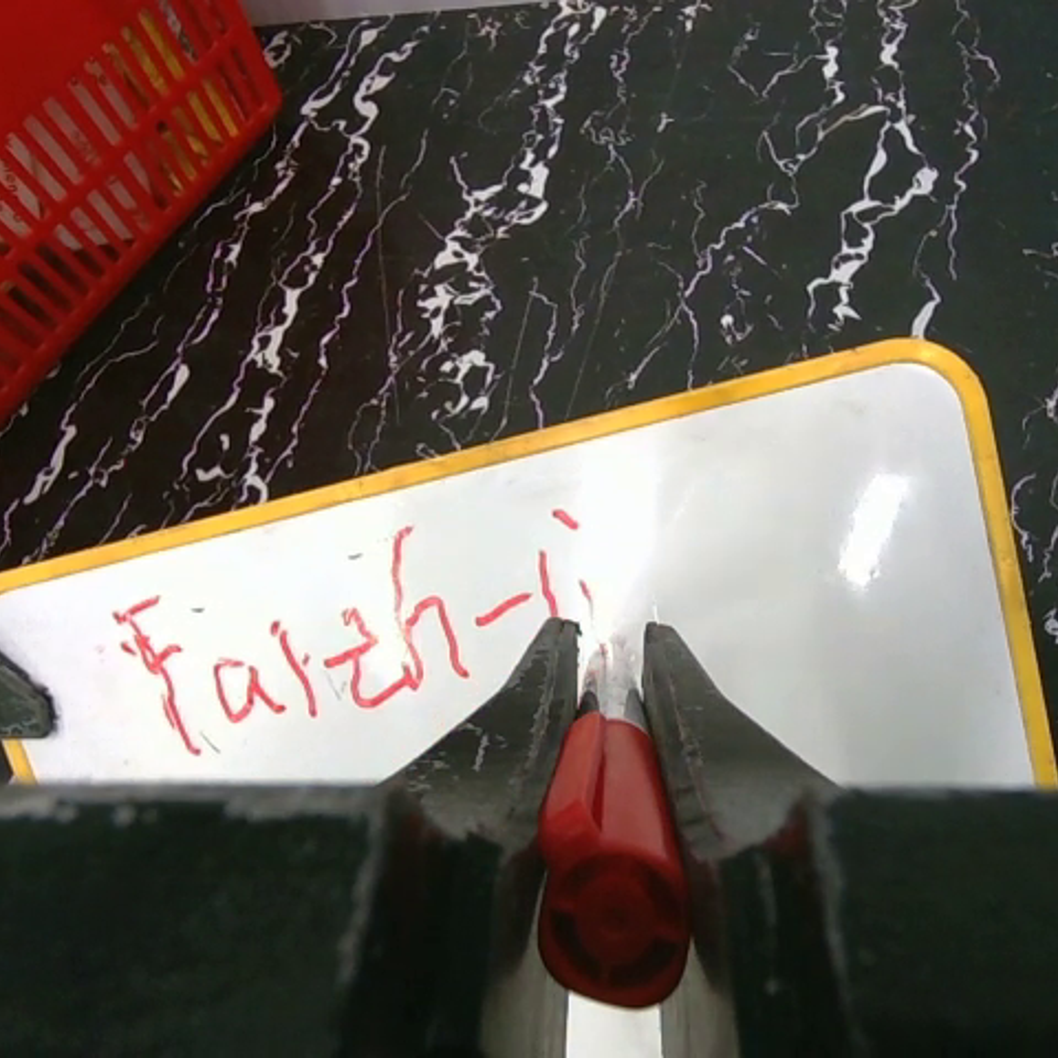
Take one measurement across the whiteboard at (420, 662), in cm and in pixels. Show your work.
True span ~ 28.0 cm
Edges: (59, 729), (1013, 553)
Span in pixels = sqrt((1013 - 59)**2 + (729 - 553)**2) = 970 px
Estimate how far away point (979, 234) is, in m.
0.42
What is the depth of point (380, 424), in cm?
44.9
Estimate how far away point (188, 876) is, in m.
0.03
